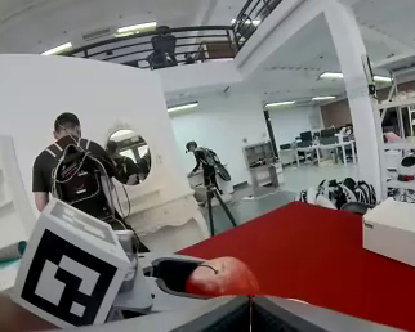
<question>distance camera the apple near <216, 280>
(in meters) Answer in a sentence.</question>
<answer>Looking through the camera, the apple near <216, 280> is about 0.174 meters away.</answer>
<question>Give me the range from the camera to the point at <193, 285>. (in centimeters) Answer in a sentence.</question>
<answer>Along the camera's viewing axis, the point at <193, 285> is 17.8 centimeters out.</answer>
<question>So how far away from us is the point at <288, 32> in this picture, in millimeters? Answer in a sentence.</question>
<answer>The range from the camera to the point at <288, 32> is 2375 millimeters.</answer>
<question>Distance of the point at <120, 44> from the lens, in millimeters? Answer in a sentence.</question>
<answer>The point at <120, 44> is at a depth of 3781 millimeters.</answer>
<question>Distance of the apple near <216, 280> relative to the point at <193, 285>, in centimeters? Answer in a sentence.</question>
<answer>In the real scene, the point at <193, 285> and the apple near <216, 280> are separated by 2.4 centimeters, point to point.</answer>
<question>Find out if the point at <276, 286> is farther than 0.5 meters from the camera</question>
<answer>no</answer>
